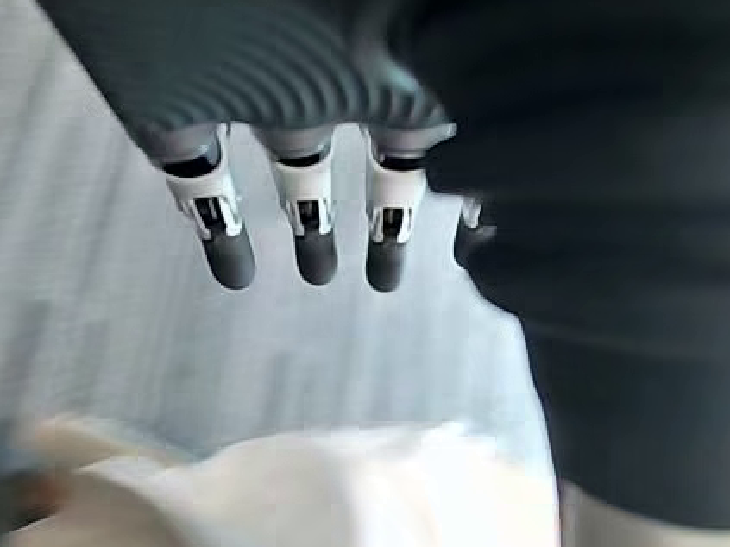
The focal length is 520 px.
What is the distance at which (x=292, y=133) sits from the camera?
0.430 ft

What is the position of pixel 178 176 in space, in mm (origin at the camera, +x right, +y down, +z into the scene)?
(-48, -25, 136)

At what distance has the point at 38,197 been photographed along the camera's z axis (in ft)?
2.020

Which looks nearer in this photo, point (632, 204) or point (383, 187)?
point (632, 204)

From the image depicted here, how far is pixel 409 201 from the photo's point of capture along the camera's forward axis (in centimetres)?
16.3

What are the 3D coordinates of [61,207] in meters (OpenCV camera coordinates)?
(-0.369, -0.078, 0.632)

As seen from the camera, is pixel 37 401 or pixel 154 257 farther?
pixel 154 257

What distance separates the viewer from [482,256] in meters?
0.069

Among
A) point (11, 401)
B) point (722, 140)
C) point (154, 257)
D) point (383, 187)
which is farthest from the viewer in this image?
point (154, 257)

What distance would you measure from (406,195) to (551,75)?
104mm

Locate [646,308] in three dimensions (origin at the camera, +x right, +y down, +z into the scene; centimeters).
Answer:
(2.9, 0.4, 5.6)

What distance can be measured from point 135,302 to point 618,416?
2.287 ft

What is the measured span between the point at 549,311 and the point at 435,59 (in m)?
0.032

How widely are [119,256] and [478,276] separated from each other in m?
0.692

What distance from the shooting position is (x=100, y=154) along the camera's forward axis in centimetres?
68.7

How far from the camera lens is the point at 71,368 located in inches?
23.55

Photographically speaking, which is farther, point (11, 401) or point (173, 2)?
point (11, 401)

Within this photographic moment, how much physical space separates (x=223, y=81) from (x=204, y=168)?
55 millimetres

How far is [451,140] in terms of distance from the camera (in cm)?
6.7

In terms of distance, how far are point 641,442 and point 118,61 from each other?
9.0 centimetres

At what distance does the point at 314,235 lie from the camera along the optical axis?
18.5cm

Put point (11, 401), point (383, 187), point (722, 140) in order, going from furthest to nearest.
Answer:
point (11, 401) > point (383, 187) > point (722, 140)

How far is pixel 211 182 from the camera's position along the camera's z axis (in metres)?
0.140
